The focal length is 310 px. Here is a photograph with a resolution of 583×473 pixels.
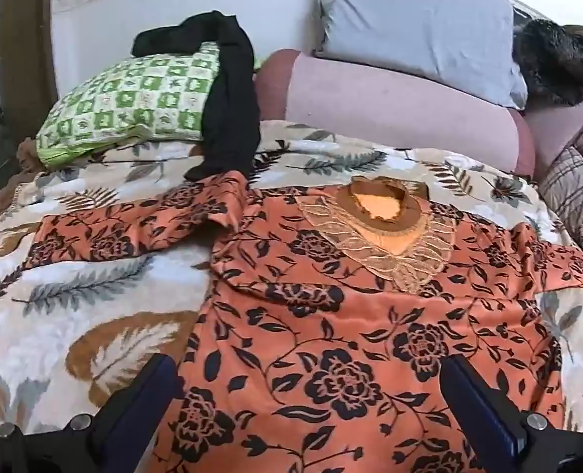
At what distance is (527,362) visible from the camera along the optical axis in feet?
0.909

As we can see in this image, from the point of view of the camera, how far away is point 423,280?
14.73 inches

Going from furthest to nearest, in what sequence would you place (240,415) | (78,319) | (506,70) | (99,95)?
(506,70)
(99,95)
(78,319)
(240,415)

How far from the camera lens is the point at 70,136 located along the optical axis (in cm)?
49.5

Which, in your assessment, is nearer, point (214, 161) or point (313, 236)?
point (313, 236)

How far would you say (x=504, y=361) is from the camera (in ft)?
0.917

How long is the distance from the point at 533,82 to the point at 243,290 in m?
1.059

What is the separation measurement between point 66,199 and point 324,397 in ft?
1.768

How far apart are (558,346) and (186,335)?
1.486 feet

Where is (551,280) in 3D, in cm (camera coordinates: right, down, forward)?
(43.7, 6.2, 38.0)

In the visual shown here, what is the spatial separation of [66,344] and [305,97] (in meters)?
0.668

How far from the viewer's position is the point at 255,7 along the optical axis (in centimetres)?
75.3

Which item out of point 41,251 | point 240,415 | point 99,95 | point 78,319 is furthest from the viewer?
point 99,95

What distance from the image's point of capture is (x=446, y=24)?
0.632 metres

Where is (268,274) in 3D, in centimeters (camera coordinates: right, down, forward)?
(-2.7, 4.3, 35.4)

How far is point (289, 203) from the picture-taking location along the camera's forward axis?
486mm

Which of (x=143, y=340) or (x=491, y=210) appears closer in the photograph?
(x=143, y=340)

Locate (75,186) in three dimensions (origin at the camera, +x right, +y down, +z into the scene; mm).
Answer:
(-416, -106, 483)

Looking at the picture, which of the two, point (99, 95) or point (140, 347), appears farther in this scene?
point (99, 95)

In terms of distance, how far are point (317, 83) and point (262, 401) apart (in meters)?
0.683

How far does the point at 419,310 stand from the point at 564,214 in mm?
640

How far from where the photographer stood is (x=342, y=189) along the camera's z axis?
0.516m

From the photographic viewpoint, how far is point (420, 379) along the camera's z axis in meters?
0.261
